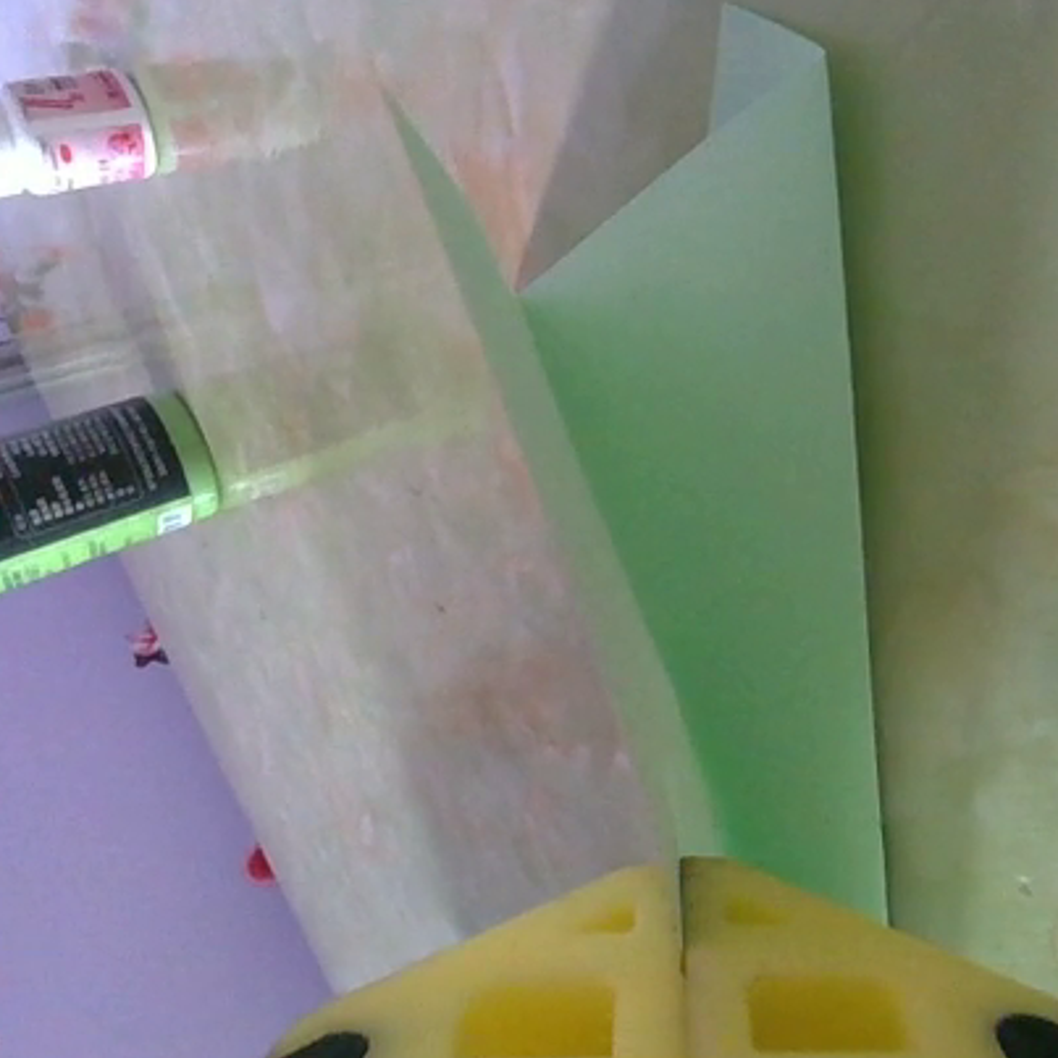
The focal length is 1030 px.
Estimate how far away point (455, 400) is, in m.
0.198
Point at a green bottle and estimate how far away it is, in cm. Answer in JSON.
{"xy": [38, 510], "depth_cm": 33.4}
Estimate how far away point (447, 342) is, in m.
0.191
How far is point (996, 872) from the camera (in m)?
0.127
